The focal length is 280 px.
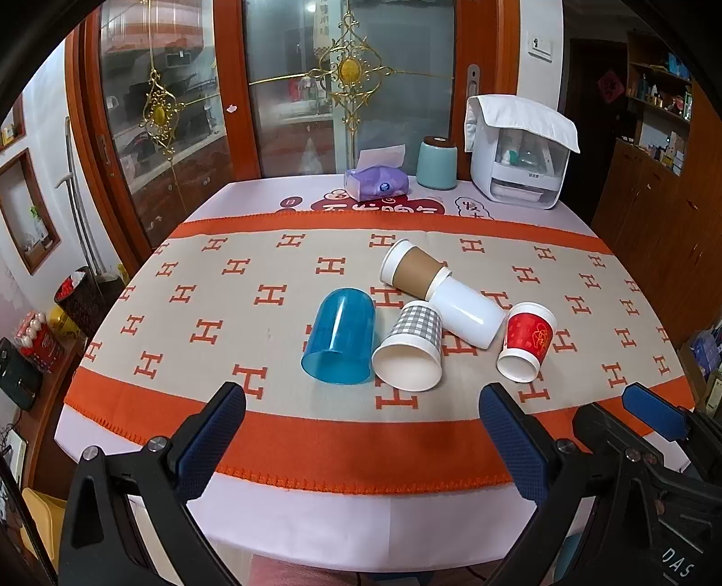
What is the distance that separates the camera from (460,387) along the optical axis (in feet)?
0.947

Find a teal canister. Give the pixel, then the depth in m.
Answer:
(436, 163), 0.646 m

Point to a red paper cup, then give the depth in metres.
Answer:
[525, 341], 0.266 metres

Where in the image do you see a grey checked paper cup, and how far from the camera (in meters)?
[411,348], 0.265 meters

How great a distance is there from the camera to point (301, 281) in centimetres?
42.4

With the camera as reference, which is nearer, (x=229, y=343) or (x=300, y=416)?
(x=300, y=416)

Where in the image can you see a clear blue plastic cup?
[340, 337]

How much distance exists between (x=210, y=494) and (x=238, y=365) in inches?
6.36

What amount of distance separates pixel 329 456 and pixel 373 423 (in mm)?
56

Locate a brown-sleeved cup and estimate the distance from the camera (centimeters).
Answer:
[413, 268], 36.4 centimeters

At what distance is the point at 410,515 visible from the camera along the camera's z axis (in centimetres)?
19.1

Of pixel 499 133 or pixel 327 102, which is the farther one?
pixel 327 102

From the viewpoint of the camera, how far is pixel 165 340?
33.7cm

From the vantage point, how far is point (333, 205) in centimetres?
62.1

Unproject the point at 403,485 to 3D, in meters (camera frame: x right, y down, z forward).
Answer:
(0.040, 0.178, 0.213)

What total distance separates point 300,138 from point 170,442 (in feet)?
2.854

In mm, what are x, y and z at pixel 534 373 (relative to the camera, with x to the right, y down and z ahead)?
(194, 88, 259)

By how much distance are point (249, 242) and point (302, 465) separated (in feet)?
1.381

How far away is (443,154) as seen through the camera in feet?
2.051

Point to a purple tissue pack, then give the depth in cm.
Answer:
(376, 182), 61.3 cm

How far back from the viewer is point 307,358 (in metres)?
0.272

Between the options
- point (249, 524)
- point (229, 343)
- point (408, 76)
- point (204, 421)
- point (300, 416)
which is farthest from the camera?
point (408, 76)

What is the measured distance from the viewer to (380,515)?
19.2 cm
